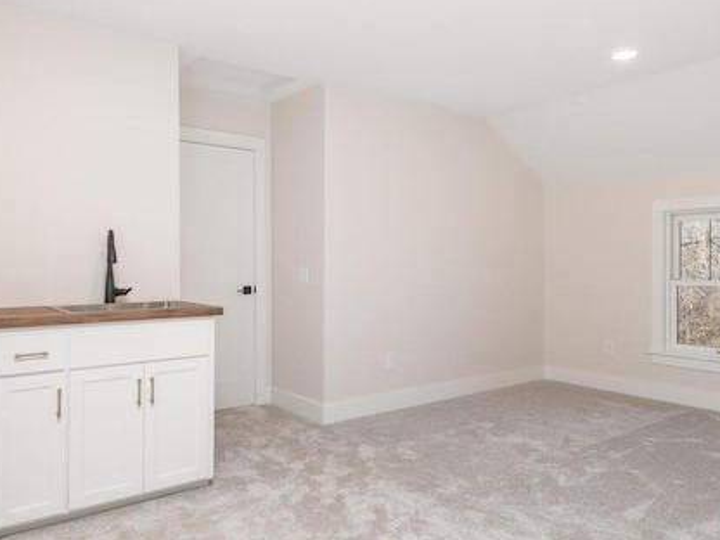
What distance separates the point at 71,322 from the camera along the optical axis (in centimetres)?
254

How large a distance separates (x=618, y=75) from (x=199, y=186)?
3.04m

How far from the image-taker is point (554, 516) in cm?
273

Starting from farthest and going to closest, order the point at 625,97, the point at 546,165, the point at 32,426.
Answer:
the point at 546,165 > the point at 625,97 > the point at 32,426

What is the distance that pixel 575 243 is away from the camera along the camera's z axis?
558 cm

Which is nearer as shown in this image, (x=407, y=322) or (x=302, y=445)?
(x=302, y=445)

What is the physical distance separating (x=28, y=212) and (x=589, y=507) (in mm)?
3063

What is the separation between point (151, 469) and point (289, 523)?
0.72m

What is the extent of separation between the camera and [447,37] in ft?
10.9

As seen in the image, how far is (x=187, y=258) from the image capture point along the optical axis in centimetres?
432

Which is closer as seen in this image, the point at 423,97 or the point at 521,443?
the point at 521,443

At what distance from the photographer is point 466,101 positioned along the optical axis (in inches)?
183

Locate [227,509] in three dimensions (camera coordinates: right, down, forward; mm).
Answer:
(-612, 1102, 2743)

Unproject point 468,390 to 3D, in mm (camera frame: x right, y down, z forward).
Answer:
(921, 1025, 5109)

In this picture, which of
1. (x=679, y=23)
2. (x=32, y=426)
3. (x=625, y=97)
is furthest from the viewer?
(x=625, y=97)

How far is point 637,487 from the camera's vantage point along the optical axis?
3097 mm

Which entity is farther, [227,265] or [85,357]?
[227,265]

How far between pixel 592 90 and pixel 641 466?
2.63m

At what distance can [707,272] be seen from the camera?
16.1 feet

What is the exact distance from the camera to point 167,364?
284cm

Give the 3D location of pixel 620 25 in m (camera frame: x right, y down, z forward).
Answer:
(1.38, -1.31, 3.14)

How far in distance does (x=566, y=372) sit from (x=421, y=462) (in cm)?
277

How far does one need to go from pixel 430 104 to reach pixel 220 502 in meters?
3.35
